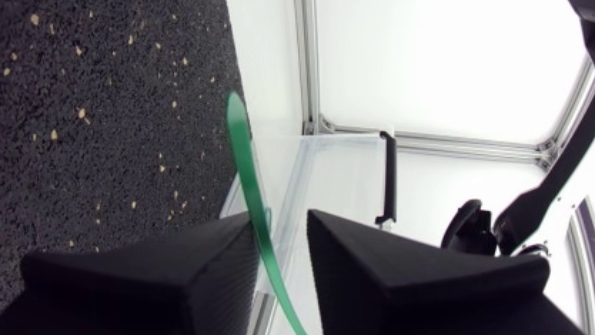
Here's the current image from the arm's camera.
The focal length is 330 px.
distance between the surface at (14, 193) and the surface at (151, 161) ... 11.4 cm
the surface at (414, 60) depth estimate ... 69.6 cm
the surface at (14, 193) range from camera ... 10.3 cm
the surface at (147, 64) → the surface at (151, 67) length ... 0.5 cm
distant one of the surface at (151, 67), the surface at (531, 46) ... The surface at (531, 46)
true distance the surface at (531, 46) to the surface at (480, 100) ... 20.3 cm
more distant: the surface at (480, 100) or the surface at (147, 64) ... The surface at (480, 100)
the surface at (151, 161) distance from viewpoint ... 21.4 cm
